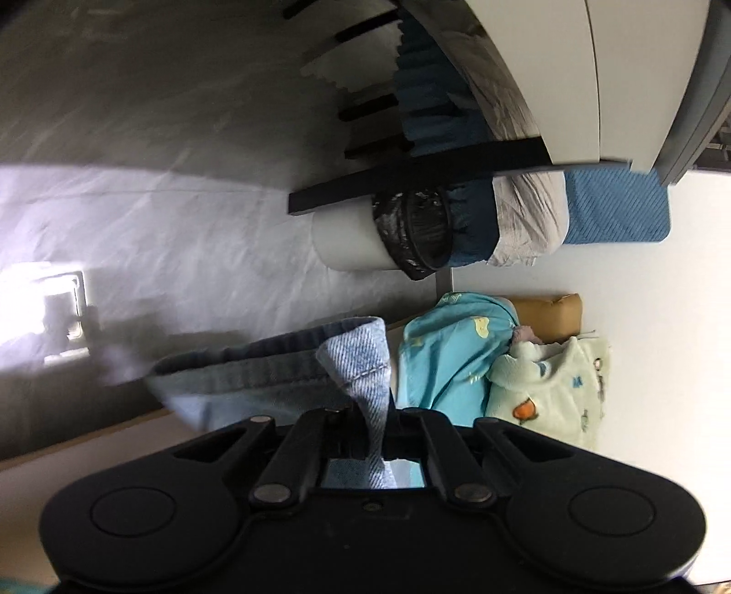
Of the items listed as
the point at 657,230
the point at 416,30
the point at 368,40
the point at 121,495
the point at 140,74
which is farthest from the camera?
the point at 368,40

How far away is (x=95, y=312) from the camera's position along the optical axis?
40.2 cm

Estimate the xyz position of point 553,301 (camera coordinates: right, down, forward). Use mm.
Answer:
(550, -37, 936)

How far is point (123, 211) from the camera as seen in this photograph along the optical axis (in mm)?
429

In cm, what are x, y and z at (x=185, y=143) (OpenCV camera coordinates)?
(-34.7, -31.4, 50.3)

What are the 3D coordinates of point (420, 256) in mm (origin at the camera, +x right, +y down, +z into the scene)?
(92, -110, 652)

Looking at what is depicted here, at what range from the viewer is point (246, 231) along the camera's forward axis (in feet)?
2.08

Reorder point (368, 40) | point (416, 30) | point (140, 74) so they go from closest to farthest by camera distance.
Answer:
point (140, 74), point (416, 30), point (368, 40)

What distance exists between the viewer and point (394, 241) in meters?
0.64

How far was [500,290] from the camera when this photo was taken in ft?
3.69

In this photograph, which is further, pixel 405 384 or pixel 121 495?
pixel 405 384

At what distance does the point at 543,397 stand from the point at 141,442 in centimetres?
67.0

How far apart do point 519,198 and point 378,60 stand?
771mm

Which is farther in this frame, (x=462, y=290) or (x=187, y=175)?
(x=462, y=290)

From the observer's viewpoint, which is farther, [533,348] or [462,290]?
[462,290]

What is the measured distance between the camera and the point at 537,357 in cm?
63.5

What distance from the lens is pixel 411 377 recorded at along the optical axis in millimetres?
450

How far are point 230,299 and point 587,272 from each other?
102.0cm

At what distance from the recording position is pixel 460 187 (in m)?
0.70

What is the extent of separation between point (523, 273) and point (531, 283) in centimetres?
4.2

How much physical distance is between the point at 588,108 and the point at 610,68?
76 millimetres

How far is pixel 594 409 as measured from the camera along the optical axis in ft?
2.36

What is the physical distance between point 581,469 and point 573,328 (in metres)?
1.01
